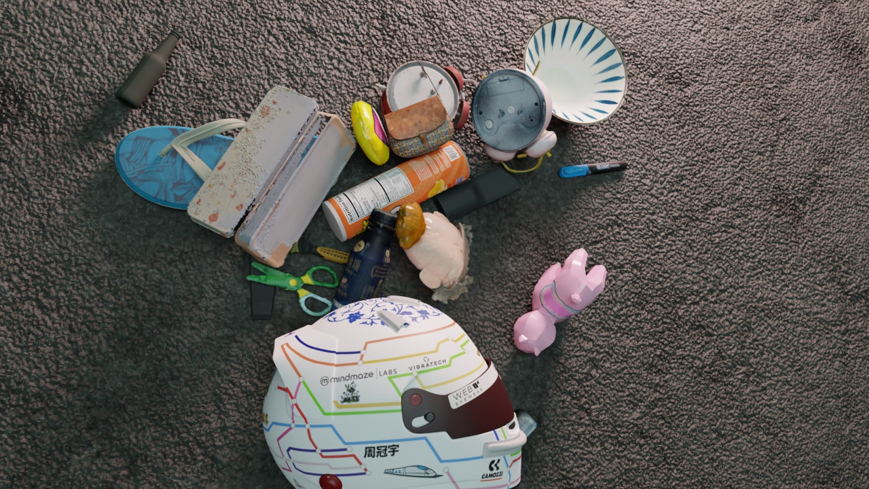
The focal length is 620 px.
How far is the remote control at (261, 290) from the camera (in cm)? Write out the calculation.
Edges: (256, 267), (256, 320)
Real span across the view ≈ 7.2 cm
Span in the image = 320 − 267 = 53 px
Distance = focal length × real span ÷ span in the image = 620 × 7.2 ÷ 53 = 84.2 cm
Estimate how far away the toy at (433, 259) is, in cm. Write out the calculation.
Edges: (402, 205), (457, 298)
Real span across the view ≈ 14.9 cm
Span in the image = √((457 − 402)² + (298 − 205)²) = 108 px
Distance = focal length × real span ÷ span in the image = 620 × 14.9 ÷ 108 = 85.5 cm
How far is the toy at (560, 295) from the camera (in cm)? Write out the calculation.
Edges: (599, 264), (517, 348)
Real span across the view ≈ 17.0 cm
Span in the image = √((599 − 517)² + (348 − 264)²) = 117 px
Distance = focal length × real span ÷ span in the image = 620 × 17.0 ÷ 117 = 90.1 cm
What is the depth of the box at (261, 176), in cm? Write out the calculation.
Edges: (311, 98), (223, 236)
Real span across the view ≈ 21.7 cm
Span in the image = √((311 − 223)² + (236 − 98)²) = 164 px
Distance = focal length × real span ÷ span in the image = 620 × 21.7 ÷ 164 = 82.0 cm
